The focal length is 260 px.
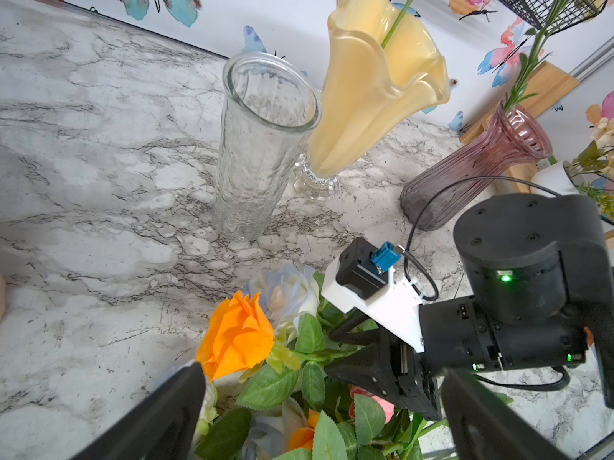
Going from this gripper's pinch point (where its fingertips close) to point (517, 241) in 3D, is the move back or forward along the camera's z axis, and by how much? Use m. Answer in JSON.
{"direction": "forward", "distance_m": 0.031}

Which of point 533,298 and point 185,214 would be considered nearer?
point 533,298

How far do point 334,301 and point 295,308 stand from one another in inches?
2.44

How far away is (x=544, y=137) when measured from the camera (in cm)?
33.8

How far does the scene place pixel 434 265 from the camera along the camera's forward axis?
1.509ft

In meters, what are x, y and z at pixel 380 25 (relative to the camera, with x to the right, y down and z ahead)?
(0.078, -0.200, 0.270)

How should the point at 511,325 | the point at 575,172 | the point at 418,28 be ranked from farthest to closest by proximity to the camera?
the point at 575,172 → the point at 418,28 → the point at 511,325

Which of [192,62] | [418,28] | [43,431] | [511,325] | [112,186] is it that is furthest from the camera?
[192,62]

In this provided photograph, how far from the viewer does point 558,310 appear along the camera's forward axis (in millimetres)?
132

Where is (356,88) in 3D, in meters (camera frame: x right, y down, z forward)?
(0.048, -0.124, 0.242)

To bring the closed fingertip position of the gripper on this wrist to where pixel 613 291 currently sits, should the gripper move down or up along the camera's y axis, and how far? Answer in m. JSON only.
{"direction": "up", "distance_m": 0.024}

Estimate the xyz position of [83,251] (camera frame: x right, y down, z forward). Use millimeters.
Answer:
(-233, 22, 286)

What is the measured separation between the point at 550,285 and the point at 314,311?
175 mm

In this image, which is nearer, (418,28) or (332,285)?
(332,285)

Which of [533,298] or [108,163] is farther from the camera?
[108,163]

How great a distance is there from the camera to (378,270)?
181 millimetres

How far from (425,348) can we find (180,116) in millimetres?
425

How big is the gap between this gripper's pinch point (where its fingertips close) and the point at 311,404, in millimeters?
153

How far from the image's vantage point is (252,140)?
0.660 feet

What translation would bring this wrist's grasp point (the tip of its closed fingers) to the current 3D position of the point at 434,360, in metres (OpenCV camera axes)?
(0.089, 0.038, 0.090)

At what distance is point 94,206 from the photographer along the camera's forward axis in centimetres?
30.9

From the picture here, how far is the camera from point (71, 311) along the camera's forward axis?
0.262 meters

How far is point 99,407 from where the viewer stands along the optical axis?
0.788ft

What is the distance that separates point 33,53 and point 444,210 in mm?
616

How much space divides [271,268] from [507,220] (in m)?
0.270

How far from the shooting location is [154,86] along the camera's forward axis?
40.7cm

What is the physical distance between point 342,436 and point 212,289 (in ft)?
0.657
